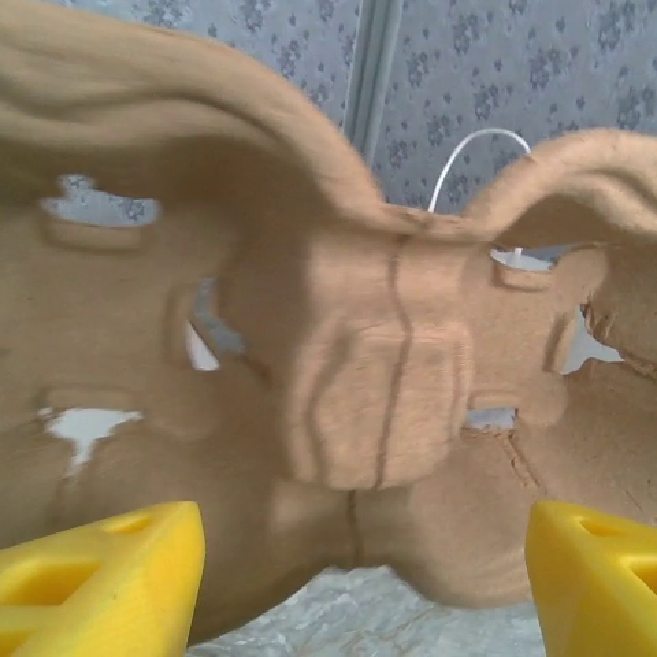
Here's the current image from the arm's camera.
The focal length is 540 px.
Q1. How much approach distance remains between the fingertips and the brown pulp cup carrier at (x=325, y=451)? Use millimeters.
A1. 6

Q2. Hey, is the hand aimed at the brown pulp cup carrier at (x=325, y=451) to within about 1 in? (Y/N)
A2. Y

